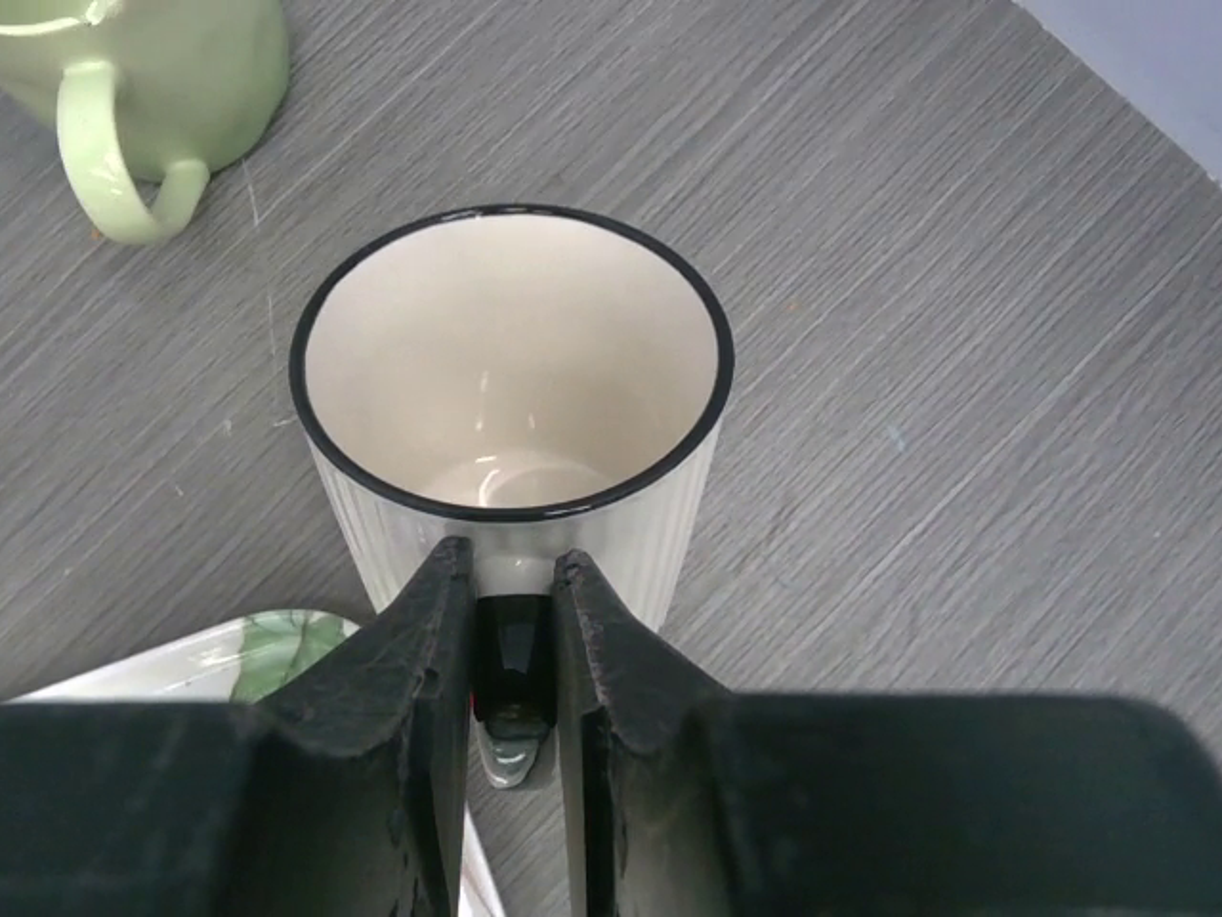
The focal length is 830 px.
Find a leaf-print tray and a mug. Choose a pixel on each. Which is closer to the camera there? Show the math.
Leaf-print tray: at (230, 663), depth ≈ 25.2 cm
Mug: at (510, 352), depth ≈ 19.5 cm
Comparison: 19.5 < 25.2
Answer: mug
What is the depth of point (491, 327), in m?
0.191
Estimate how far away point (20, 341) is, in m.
0.270
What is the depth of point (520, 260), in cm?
18.2
